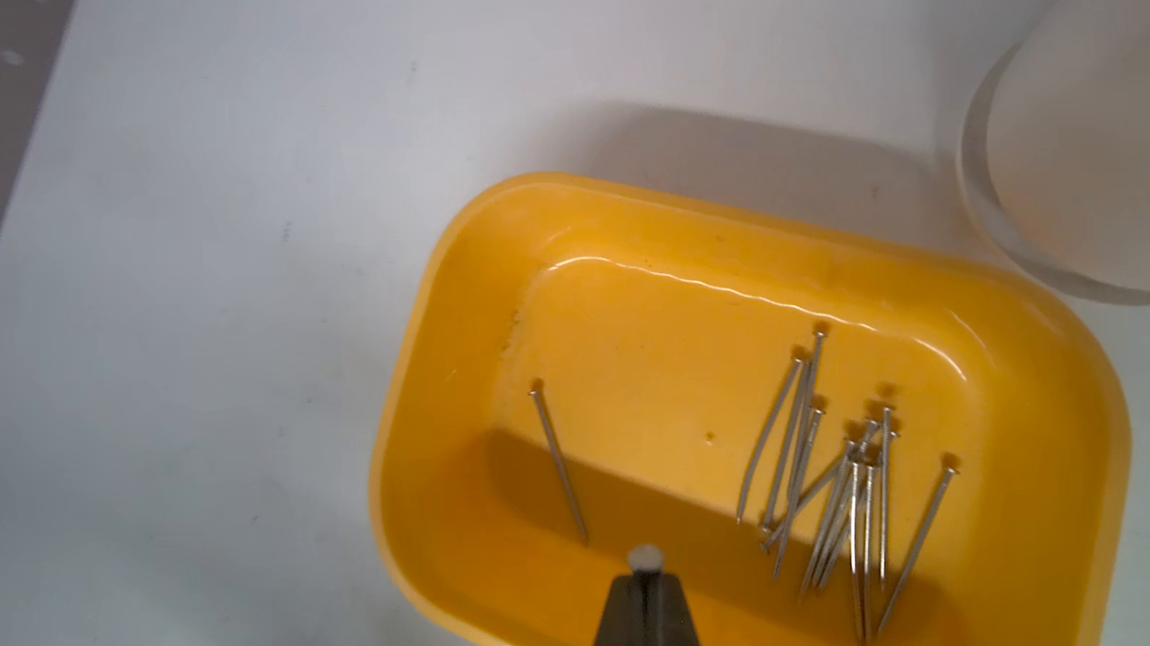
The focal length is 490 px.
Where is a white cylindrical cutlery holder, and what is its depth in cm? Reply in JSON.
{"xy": [1149, 120], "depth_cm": 12.3}
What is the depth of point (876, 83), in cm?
23.3
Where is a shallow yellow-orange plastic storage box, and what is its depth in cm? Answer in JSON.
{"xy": [444, 420], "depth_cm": 21.4}
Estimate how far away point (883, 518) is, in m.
0.208
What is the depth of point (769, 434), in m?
0.221
